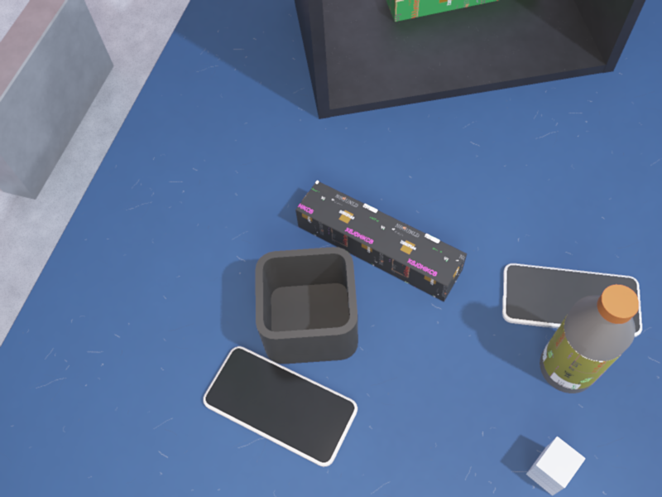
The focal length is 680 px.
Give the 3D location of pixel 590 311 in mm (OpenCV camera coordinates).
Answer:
(223, 54, 581)

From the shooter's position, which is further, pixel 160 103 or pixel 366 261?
pixel 160 103

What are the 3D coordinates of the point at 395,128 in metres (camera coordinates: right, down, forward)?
(0.083, -0.152, 0.859)

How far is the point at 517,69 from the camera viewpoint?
879 millimetres

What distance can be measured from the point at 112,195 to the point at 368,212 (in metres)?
0.320

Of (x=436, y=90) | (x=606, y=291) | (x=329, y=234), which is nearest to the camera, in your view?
(x=606, y=291)

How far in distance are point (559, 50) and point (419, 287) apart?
0.393m

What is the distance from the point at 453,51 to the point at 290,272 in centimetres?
39.3

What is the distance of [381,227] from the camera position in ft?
2.442

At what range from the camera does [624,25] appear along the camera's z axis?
817 millimetres

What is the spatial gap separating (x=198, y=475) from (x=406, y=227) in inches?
13.20

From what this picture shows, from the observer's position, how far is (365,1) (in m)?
0.951

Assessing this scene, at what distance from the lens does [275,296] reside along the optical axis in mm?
750

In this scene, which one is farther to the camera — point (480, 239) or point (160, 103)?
point (160, 103)

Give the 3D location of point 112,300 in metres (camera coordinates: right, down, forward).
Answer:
(-0.245, 0.058, 0.760)

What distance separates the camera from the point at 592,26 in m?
0.893

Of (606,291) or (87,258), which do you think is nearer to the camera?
(606,291)

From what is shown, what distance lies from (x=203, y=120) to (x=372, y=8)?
28.7 centimetres

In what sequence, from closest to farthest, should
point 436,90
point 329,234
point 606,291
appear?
1. point 606,291
2. point 329,234
3. point 436,90

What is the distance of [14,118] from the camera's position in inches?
69.89

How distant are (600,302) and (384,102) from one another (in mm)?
412

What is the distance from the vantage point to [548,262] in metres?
0.759

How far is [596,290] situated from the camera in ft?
2.402
